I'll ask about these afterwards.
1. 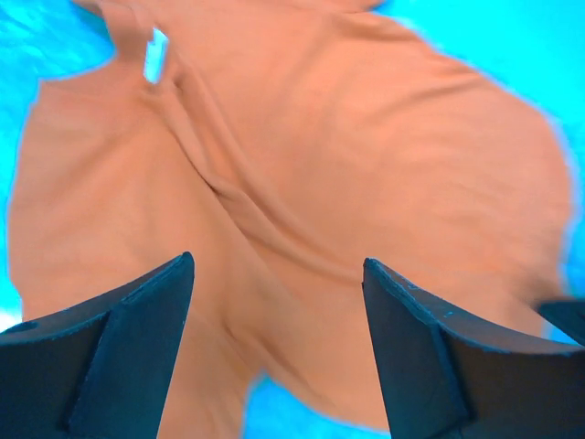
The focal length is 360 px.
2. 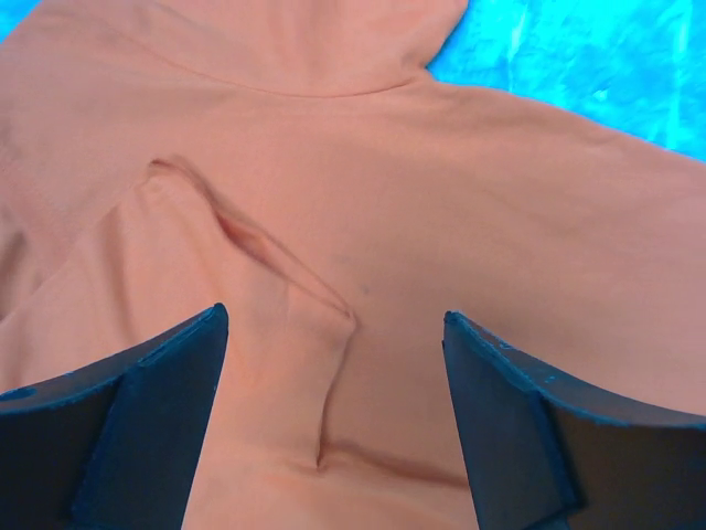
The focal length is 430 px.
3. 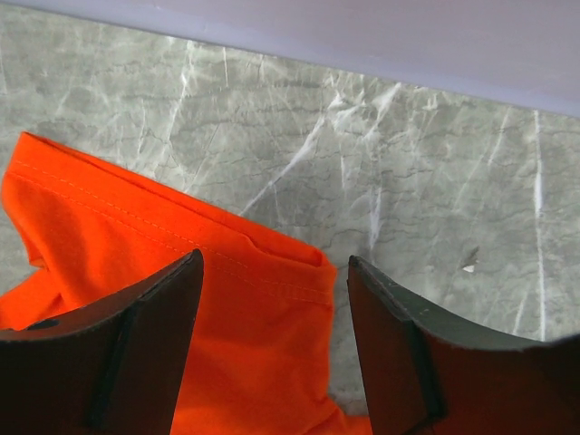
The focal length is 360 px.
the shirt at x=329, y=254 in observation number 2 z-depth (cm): 24.5
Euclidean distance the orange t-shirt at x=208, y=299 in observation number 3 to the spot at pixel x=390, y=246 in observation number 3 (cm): 9.5
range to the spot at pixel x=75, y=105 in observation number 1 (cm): 26.2
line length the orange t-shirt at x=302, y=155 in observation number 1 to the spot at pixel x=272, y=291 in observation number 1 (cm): 12.6
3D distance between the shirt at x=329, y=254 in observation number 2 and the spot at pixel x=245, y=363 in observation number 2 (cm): 7.8
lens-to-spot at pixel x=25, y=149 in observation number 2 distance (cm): 23.9
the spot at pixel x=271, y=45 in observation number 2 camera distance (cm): 24.4
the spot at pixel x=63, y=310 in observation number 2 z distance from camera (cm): 23.9
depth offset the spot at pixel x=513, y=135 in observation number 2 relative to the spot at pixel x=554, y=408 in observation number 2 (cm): 17.9
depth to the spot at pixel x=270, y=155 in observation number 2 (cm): 24.4
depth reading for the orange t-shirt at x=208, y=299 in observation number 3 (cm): 16.7
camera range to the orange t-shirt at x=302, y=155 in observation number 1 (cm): 33.1
